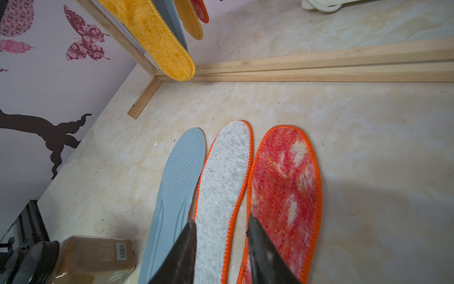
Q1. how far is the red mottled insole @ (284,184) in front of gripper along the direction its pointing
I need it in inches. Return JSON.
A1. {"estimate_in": 2.9}

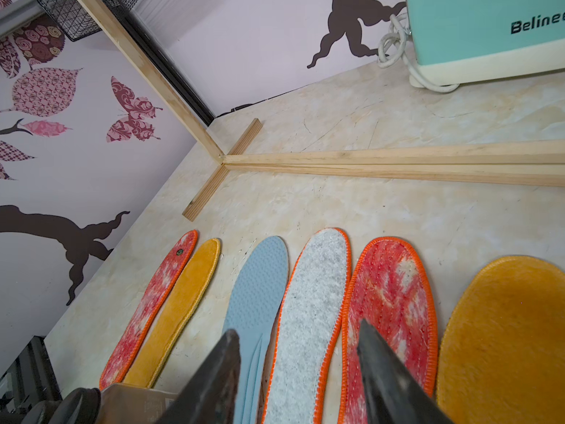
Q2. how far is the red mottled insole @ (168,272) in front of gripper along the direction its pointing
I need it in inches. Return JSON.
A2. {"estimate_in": 10.3}

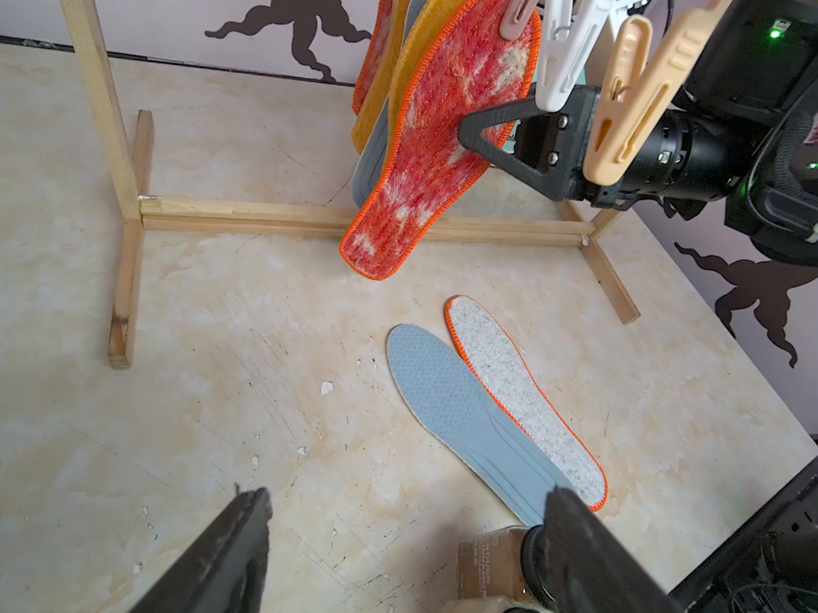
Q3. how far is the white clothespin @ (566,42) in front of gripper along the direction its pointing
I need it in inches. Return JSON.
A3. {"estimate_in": 7.2}

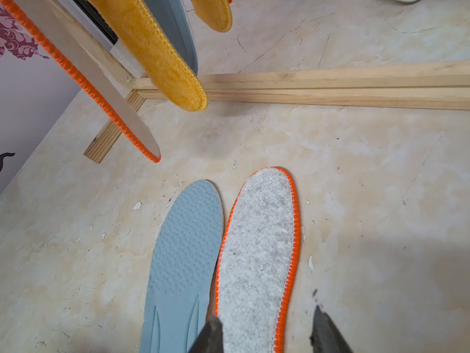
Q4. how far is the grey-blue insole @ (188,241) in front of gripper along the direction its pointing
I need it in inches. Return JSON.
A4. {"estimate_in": 5.8}

